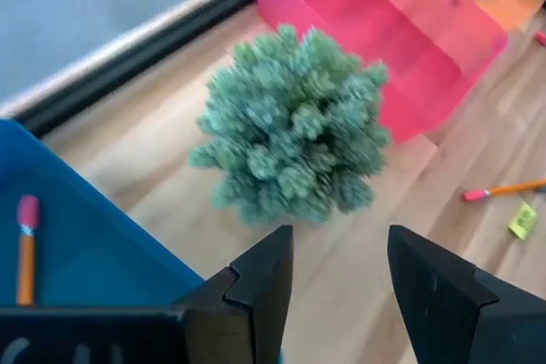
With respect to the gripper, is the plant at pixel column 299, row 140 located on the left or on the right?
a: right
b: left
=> b
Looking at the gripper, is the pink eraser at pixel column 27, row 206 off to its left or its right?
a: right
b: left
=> b
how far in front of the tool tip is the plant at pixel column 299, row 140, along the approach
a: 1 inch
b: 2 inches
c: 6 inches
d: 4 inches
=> d
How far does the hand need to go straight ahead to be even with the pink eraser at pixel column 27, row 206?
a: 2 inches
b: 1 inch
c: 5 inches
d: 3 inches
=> c
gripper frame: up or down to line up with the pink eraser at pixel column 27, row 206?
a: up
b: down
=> b
